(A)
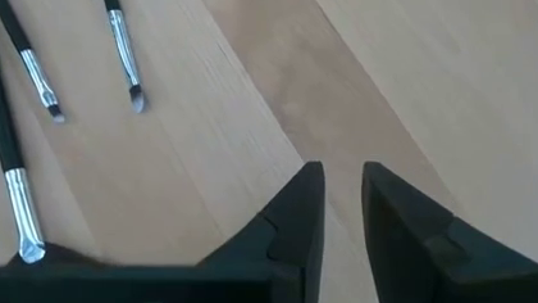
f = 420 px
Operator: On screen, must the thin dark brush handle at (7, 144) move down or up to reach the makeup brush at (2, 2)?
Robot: Up.
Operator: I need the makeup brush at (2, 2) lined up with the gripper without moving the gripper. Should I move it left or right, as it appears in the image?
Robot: Right.
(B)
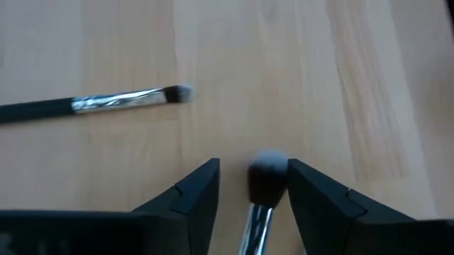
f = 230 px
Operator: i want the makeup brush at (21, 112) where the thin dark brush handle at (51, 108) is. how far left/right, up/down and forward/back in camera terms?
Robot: Right 0.5 inches; up 0.1 inches; forward 0.1 inches.
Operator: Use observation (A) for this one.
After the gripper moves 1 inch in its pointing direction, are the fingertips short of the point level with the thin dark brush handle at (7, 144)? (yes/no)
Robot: Yes.
